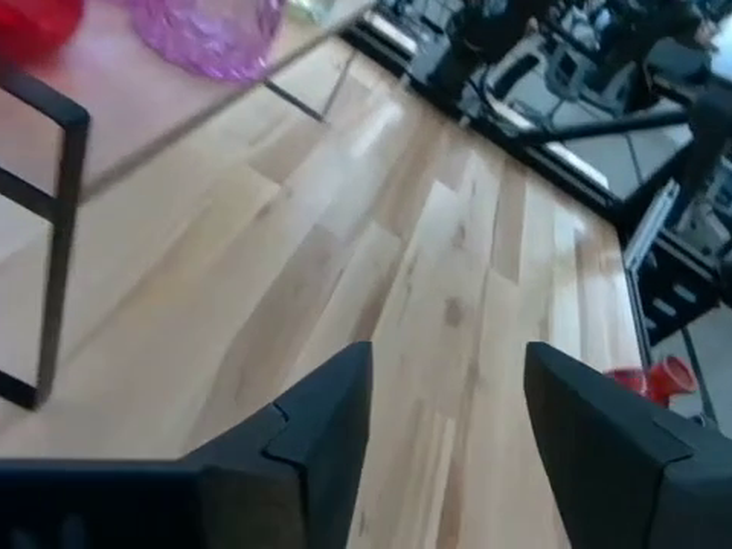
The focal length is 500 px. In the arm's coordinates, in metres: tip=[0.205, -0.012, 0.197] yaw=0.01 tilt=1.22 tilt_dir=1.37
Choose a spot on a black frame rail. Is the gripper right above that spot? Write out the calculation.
Black frame rail: at (57, 208)
Going straight down, the gripper lands: below the image
Offset right in the image ~ -0.109 m
Offset up in the image ~ 0.067 m
Image right, in the arm's axes = (cos(yaw), sin(yaw)) = (cos(0.01), sin(0.01)) = (1.000, 0.010)
Image up, in the arm's axes = (-sin(yaw), cos(yaw)) = (-0.010, 1.000)
Move = offset right * image right + offset up * image up = -0.109 * (1.000, 0.010) + 0.067 * (-0.010, 1.000) = (-0.110, 0.066) m
New position = tip + move = (0.205, -0.012) + (-0.110, 0.066) = (0.095, 0.054) m
Length of the move = sqrt((-0.110)**2 + 0.066**2) = 0.128 m
Lined up (within 0.02 m)? 0.128 >= 0.02, so no
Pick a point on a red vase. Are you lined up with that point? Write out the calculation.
Red vase: at (22, 29)
Going straight down, the gripper lands: below the image
Offset right in the image ~ -0.151 m
Offset up in the image ~ 0.129 m
Image right, in the arm's axes = (cos(yaw), sin(yaw)) = (cos(0.01), sin(0.01)) = (1.000, 0.010)
Image up, in the arm's axes = (-sin(yaw), cos(yaw)) = (-0.010, 1.000)
Move = offset right * image right + offset up * image up = -0.151 * (1.000, 0.010) + 0.129 * (-0.010, 1.000) = (-0.152, 0.127) m
New position = tip + move = (0.205, -0.012) + (-0.152, 0.127) = (0.053, 0.115) m
Length of the move = sqrt((-0.152)**2 + 0.127**2) = 0.198 m
Lined up (within 0.02 m)? 0.198 >= 0.02, so no
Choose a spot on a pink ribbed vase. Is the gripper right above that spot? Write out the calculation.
Pink ribbed vase: at (212, 35)
Going straight down, the gripper lands: below the image
Offset right in the image ~ -0.098 m
Offset up in the image ~ 0.185 m
Image right, in the arm's axes = (cos(yaw), sin(yaw)) = (cos(0.01), sin(0.01)) = (1.000, 0.010)
Image up, in the arm's axes = (-sin(yaw), cos(yaw)) = (-0.010, 1.000)
Move = offset right * image right + offset up * image up = -0.098 * (1.000, 0.010) + 0.185 * (-0.010, 1.000) = (-0.100, 0.184) m
New position = tip + move = (0.205, -0.012) + (-0.100, 0.184) = (0.105, 0.172) m
Length of the move = sqrt((-0.100)**2 + 0.184**2) = 0.209 m
Lined up (within 0.02 m)? 0.209 >= 0.02, so no
